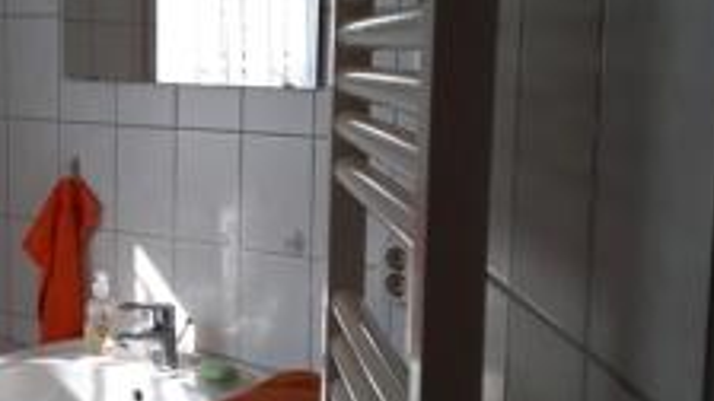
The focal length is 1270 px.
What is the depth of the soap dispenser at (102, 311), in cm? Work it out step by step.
Opposite edges: (101, 269), (98, 353)
True size ≈ 15.5 cm
Apparent size = √((101 − 98)² + (353 − 269)²) = 84 px
Distance = focal length × true size ÷ apparent size = 1270 × 15.5 ÷ 84 = 234.3 cm
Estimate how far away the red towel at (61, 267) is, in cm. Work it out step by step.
Opposite edges: (71, 170), (46, 345)
True size ≈ 34.5 cm
Apparent size = √((71 − 46)² + (345 − 170)²) = 177 px
Distance = focal length × true size ÷ apparent size = 1270 × 34.5 ÷ 177 = 247.5 cm
